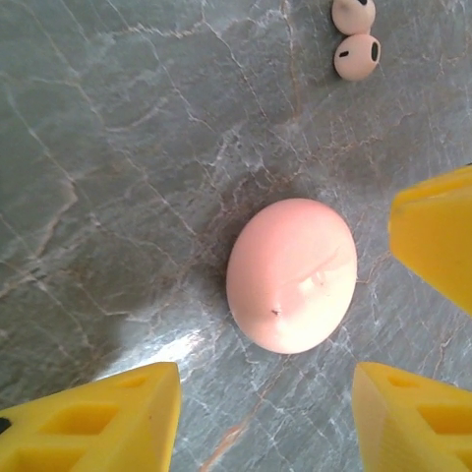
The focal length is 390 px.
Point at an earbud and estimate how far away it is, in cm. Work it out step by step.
Location: (356, 59)
Edge pixels: (357, 34), (357, 80)
Span in the image = 80 − 34 = 46 px
Actual span ≈ 1.5 cm
Distance = focal length × actual span ÷ span in the image = 390 × 1.5 ÷ 46 = 12.7 cm
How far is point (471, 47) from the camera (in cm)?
21.4
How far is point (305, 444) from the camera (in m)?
0.157
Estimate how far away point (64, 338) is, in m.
0.092
